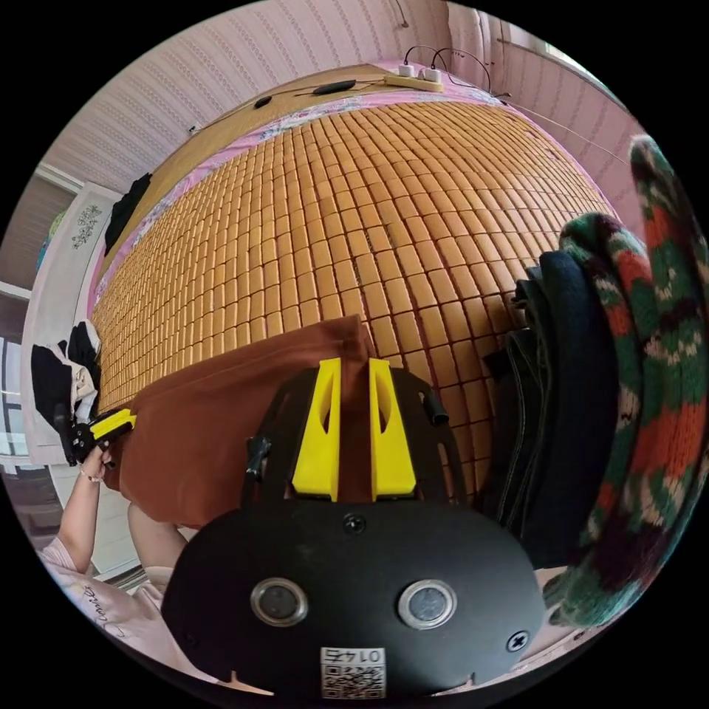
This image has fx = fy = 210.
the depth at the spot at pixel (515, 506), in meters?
The spot at pixel (515, 506) has a depth from the camera of 0.097 meters.
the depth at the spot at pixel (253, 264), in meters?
The spot at pixel (253, 264) has a depth from the camera of 0.238 meters.
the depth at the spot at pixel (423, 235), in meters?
The spot at pixel (423, 235) has a depth from the camera of 0.193 meters.
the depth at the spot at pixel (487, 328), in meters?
The spot at pixel (487, 328) has a depth from the camera of 0.171 meters.
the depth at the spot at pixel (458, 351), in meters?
The spot at pixel (458, 351) has a depth from the camera of 0.176 meters.
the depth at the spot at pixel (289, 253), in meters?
The spot at pixel (289, 253) has a depth from the camera of 0.228 meters.
